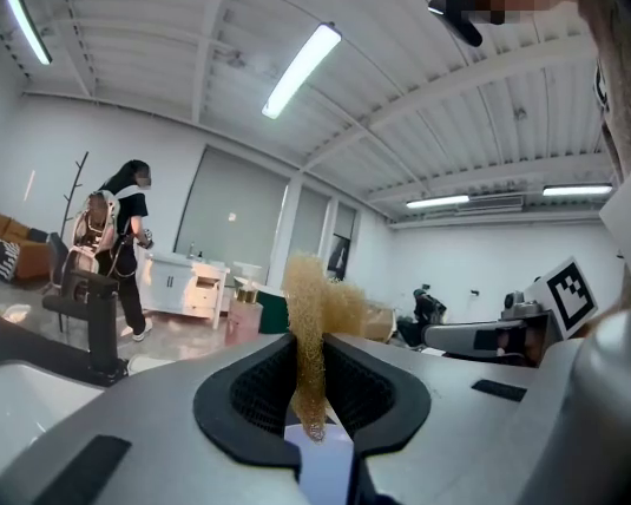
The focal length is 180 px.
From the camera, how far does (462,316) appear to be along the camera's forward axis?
124.29 inches

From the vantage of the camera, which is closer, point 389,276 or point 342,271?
point 342,271

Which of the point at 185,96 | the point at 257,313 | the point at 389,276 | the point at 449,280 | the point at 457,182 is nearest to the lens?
the point at 257,313

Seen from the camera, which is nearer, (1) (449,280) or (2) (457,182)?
(2) (457,182)

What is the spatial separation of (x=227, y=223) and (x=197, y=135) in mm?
1556

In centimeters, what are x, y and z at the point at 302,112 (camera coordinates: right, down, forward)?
(-15.1, -183.5, 197.5)

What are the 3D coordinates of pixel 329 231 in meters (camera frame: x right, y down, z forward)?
(0.297, -0.429, 3.699)

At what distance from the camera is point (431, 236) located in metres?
4.064

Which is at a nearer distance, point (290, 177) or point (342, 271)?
point (290, 177)

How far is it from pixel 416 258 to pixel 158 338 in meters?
5.136

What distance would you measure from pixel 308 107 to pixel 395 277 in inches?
171.59

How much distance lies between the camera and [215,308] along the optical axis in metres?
2.005

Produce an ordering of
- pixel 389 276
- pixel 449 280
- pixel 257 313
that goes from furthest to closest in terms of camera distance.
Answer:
1. pixel 389 276
2. pixel 449 280
3. pixel 257 313

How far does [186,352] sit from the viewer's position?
132.8 cm

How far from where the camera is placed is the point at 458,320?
321.9cm

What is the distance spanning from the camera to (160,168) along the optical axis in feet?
6.361

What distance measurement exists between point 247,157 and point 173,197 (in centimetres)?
137.3

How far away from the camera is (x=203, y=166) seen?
2.370 meters

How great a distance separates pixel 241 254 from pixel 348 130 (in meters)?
2.492

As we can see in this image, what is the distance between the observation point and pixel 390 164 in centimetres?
275.0

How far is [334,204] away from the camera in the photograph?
375.0cm

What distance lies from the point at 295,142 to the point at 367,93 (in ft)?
4.670

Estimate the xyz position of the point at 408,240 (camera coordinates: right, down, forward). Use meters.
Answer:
(2.507, -0.321, 4.547)
